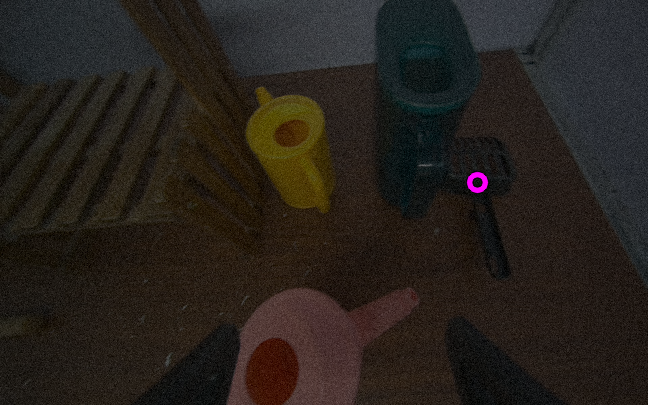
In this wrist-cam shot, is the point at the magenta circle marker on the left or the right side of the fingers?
right
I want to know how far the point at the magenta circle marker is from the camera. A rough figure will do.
12 in
